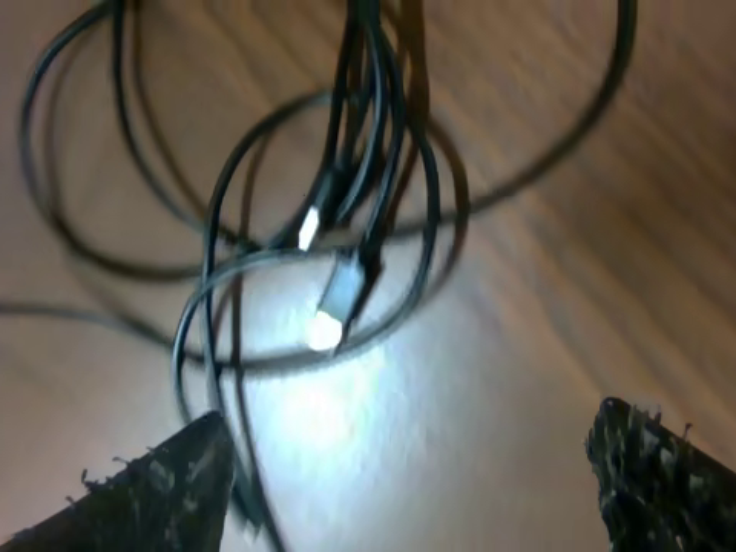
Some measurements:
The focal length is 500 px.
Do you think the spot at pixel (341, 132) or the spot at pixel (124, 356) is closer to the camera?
The spot at pixel (341, 132)

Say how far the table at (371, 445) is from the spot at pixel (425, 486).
0.027 meters

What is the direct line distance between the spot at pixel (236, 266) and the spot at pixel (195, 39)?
0.094 meters

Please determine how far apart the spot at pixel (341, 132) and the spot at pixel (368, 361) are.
0.091 meters

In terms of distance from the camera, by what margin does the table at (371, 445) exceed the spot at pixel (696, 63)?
0.057 meters

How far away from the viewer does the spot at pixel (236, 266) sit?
0.215 meters

